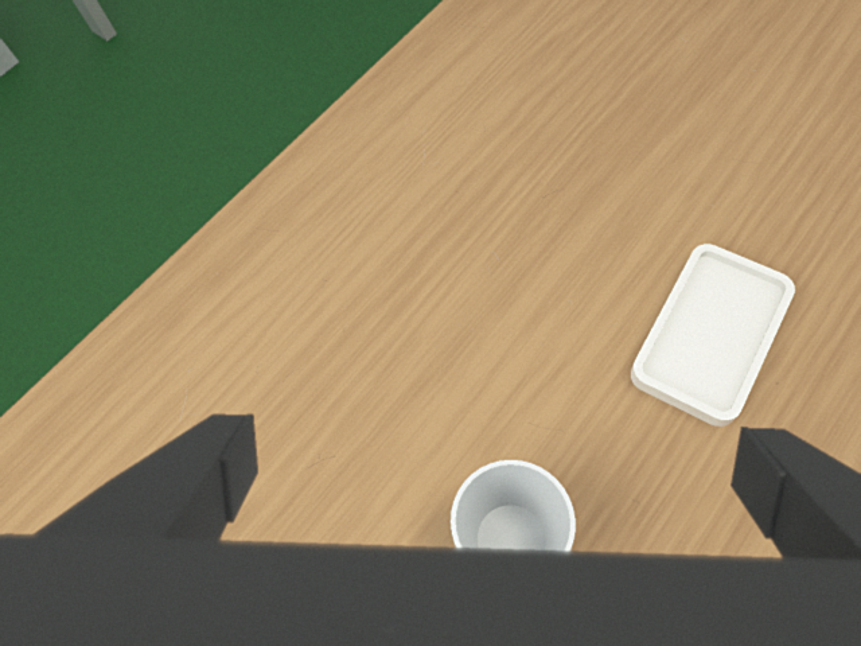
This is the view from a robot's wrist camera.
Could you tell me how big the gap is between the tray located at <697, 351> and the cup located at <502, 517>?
0.130 meters
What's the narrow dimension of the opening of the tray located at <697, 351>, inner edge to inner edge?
0.074 meters
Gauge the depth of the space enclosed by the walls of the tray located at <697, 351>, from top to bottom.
0.009 meters
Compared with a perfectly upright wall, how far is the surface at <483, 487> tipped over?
9 deg
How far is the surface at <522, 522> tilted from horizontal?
0 deg
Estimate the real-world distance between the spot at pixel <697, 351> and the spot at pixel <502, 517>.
0.211 meters
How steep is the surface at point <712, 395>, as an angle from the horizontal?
0 deg
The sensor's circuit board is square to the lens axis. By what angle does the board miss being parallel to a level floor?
27 deg
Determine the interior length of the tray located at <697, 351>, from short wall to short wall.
0.133 meters
